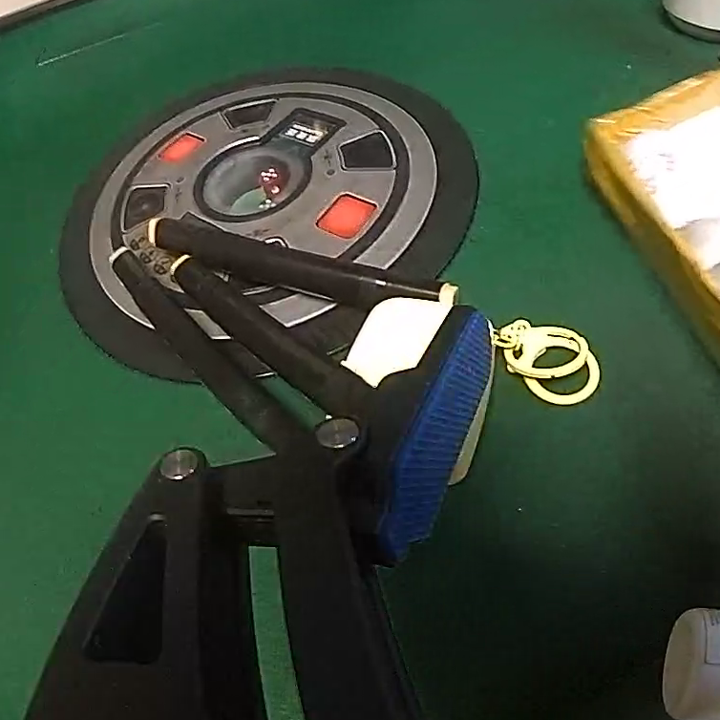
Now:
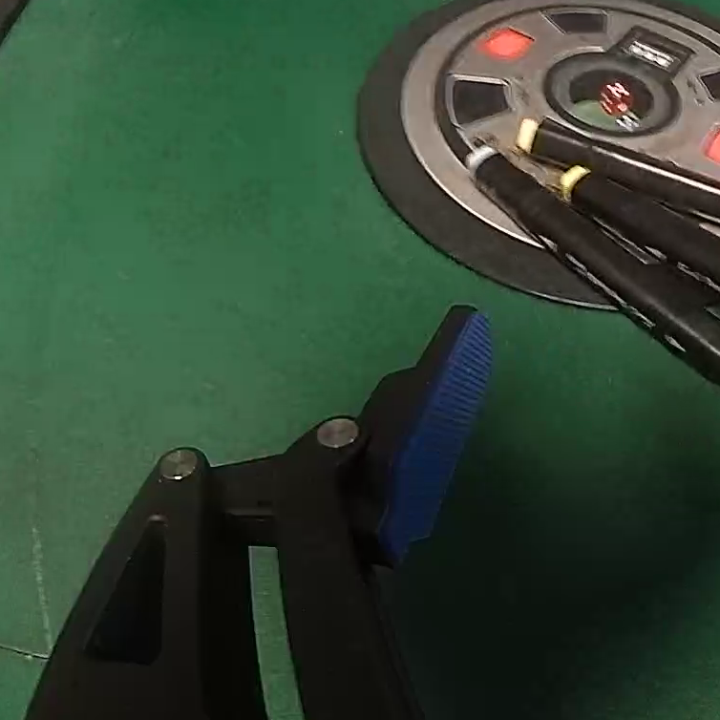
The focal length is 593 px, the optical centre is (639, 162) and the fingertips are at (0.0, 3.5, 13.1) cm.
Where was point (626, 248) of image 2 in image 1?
[203, 327]
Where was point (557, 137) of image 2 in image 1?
[175, 229]
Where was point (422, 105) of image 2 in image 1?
[105, 216]
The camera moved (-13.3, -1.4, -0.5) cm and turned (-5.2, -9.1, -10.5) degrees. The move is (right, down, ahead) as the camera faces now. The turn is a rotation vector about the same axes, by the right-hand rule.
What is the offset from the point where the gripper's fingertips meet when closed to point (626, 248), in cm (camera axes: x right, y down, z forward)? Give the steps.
In image 1: (203, 327)
Lens distortion: too large to triangulate
Depth ≈ 20.1 cm
Right of the camera = (x − centre x) × depth / focal length = (626 − 639) × 20.1 / 593 = -0.4 cm
Down from the camera = (y − centre y) × depth / focal length = (248 − 162) × 20.1 / 593 = 2.9 cm
Offset = (right, down, depth) − fingertips = (-0.4, 2.9, 20.1) − (0.0, 3.5, 13.1) = (-0.4, -0.6, 7.0) cm
Between the fingers? no
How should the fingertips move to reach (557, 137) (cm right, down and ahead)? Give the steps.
In image 1: (175, 229)
Lens distortion: too large to triangulate
Depth ≈ 22.5 cm
Right of the camera = (x − centre x) × depth / focal length = (557 − 639) × 22.5 / 593 = -3.1 cm
Down from the camera = (y − centre y) × depth / focal length = (137 − 162) × 22.5 / 593 = -0.9 cm
Offset = (right, down, depth) − fingertips = (-3.1, -0.9, 22.5) − (0.0, 3.5, 13.1) = (-3.1, -4.4, 9.4) cm
Between the fingers? no
